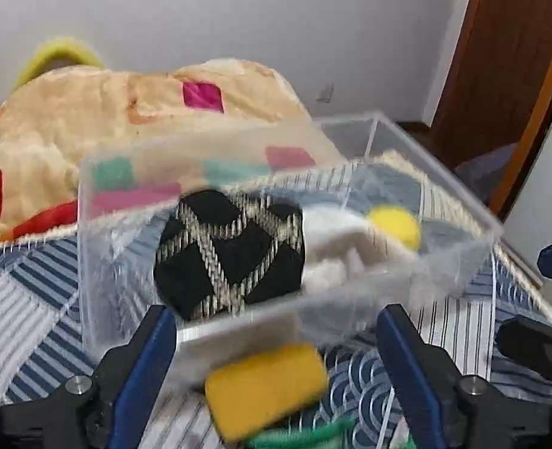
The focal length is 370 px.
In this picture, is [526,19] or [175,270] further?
[526,19]

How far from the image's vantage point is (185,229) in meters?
0.218

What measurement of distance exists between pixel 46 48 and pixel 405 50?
72.02 inches

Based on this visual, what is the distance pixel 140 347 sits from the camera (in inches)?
3.64

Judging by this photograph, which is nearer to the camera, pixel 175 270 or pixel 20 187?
pixel 175 270

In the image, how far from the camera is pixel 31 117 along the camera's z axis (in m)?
0.567

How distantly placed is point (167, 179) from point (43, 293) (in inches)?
5.28

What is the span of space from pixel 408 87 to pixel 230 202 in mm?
2171

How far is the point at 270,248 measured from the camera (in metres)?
0.202

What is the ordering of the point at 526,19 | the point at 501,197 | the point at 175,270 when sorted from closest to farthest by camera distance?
the point at 175,270, the point at 501,197, the point at 526,19

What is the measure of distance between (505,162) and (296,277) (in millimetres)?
1755

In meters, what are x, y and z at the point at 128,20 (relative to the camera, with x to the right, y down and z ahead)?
(-0.567, -0.777, 1.183)

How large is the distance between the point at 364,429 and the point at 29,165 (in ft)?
1.901

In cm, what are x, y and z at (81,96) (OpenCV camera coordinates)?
(-37.3, -24.4, 61.1)

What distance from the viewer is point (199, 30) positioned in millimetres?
1347

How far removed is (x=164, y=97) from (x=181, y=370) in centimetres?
60.9

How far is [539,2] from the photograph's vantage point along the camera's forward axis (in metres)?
1.323

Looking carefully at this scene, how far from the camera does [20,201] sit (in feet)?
1.530

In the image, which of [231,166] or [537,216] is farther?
[537,216]

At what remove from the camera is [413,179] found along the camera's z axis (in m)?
0.291

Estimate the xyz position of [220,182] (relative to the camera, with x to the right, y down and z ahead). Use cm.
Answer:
(-4.8, -3.6, 31.7)

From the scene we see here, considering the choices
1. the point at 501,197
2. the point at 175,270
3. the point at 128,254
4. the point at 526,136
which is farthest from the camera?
the point at 501,197

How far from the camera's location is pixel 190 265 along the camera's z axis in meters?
0.204
